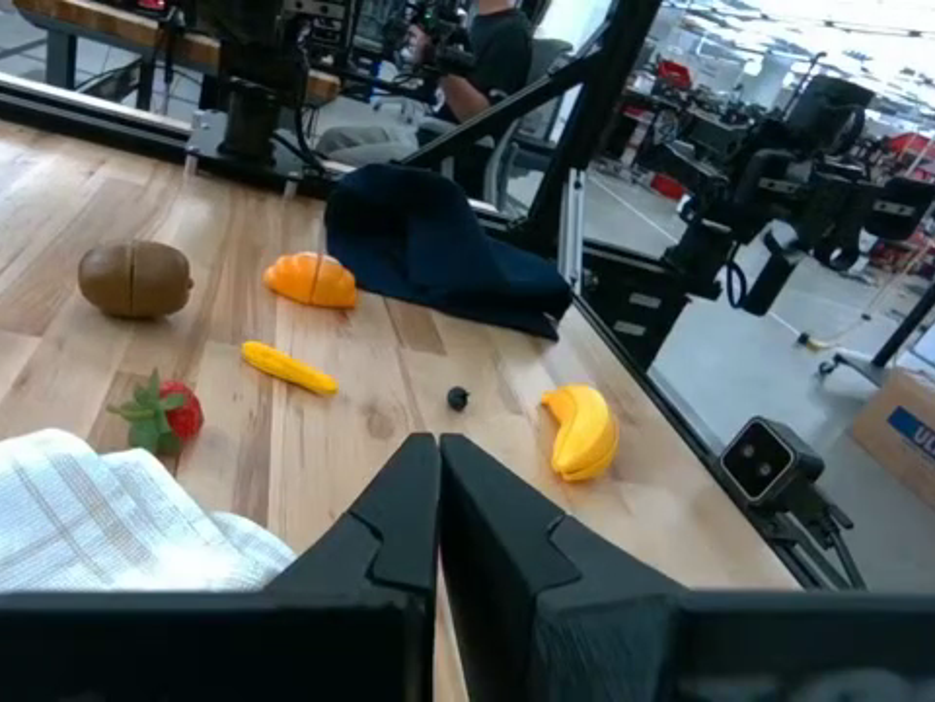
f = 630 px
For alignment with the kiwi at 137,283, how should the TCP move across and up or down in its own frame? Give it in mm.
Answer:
You'd move 161 millimetres left and 32 millimetres down.
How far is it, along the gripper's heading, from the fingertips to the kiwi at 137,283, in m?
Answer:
Approx. 0.270 metres.
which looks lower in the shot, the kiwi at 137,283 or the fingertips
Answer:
The fingertips are lower in the shot.
